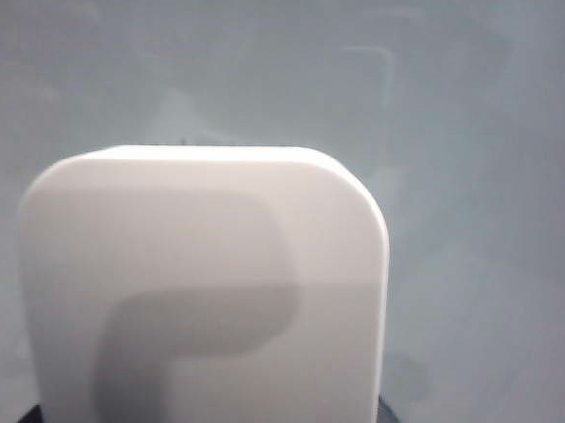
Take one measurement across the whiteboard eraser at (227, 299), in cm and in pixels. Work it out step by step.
Actual span ≈ 6.3 cm
Opposite edges: (24, 299), (385, 299)
Span in pixels = 385 - 24 = 361 px
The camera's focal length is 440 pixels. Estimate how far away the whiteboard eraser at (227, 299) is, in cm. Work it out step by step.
Distance = focal length · actual span / span in pixels = 440 · 6.3 / 361 = 7.7 cm
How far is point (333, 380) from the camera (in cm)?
8.3
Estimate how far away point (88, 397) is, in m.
0.083
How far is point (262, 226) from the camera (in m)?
0.076
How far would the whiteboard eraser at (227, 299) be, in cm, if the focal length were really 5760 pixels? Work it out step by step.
Distance = focal length · actual span / span in pixels = 5760 · 6.3 / 361 = 100.5 cm
